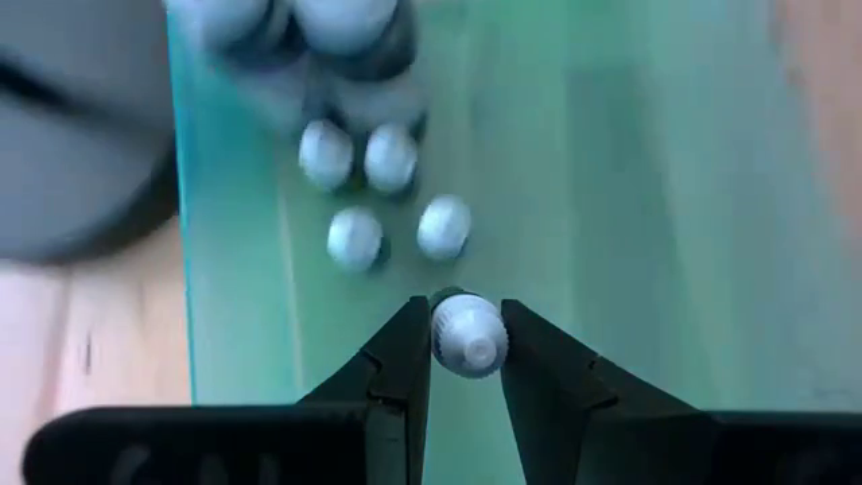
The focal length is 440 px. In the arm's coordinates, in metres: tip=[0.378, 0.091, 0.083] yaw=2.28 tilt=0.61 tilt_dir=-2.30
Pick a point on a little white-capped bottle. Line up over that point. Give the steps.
Little white-capped bottle: pixel (469, 334)
Going straight down, the gripper lands at: (474, 323)
Offset right in the picture ~ -0.001 m
Offset up in the picture ~ -0.004 m
Picture right, in the arm's axes = (cos(yaw), sin(yaw)) = (cos(2.28), sin(2.28)) = (-0.651, 0.759)
Picture up, in the arm's axes = (-sin(yaw), cos(yaw)) = (-0.759, -0.651)
Move = offset right * picture right + offset up * picture up = -0.001 * (-0.651, 0.759) + (-0.004) * (-0.759, -0.651) = (0.004, 0.002) m
Target = tip + move = (0.378, 0.091) + (0.004, 0.002) = (0.382, 0.093) m
Length of the move = sqrt(0.004**2 + 0.002**2) = 0.004 m
Lined up before the move (within 0.02 m)? 0.004 < 0.02, so yes
